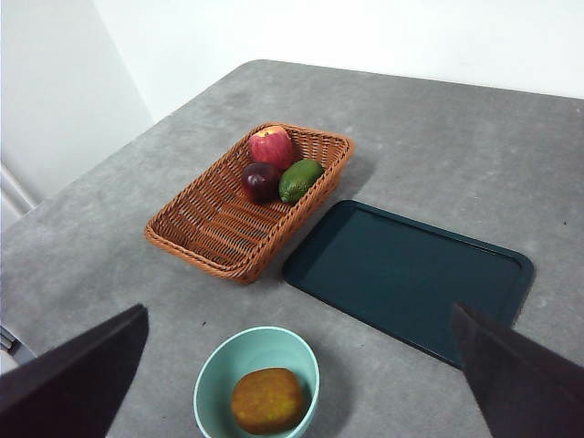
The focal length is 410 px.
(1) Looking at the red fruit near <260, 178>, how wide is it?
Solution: 0.053 m.
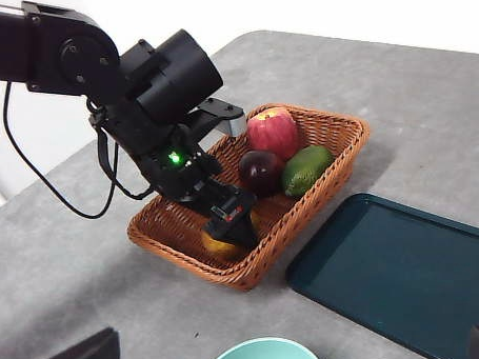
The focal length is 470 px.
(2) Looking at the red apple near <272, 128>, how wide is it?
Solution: 0.066 m.
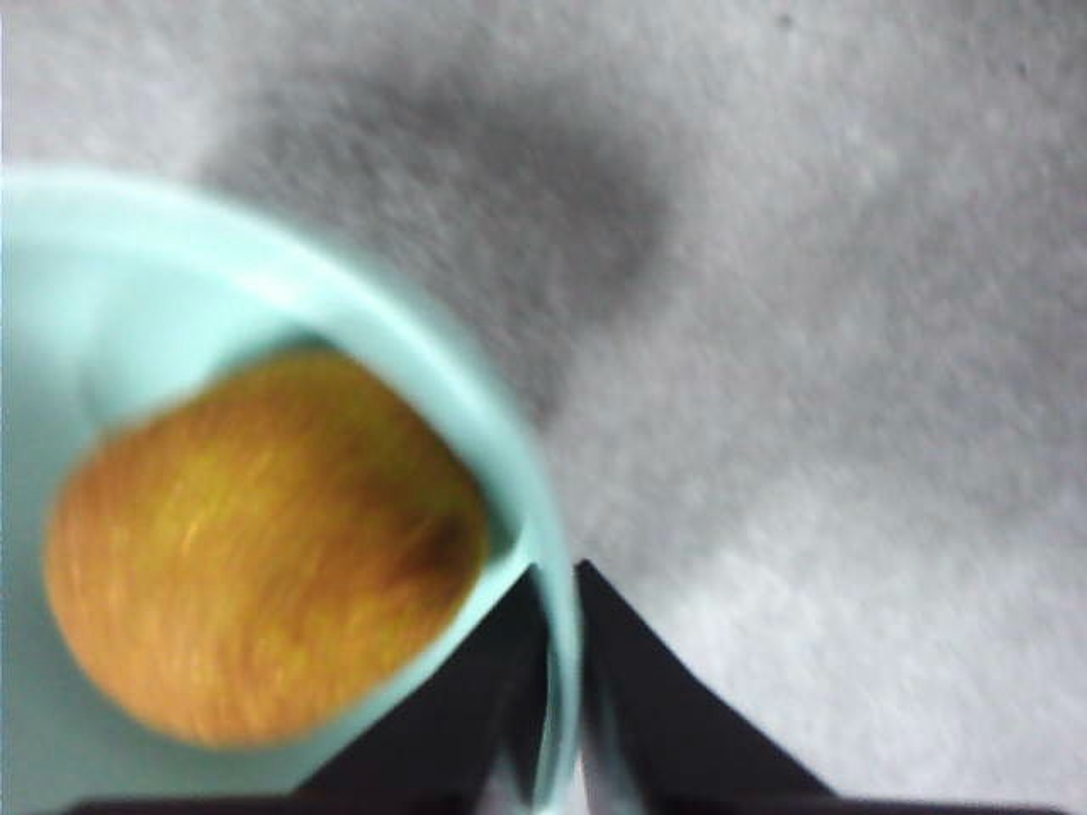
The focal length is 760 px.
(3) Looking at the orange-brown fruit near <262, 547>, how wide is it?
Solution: 0.063 m.
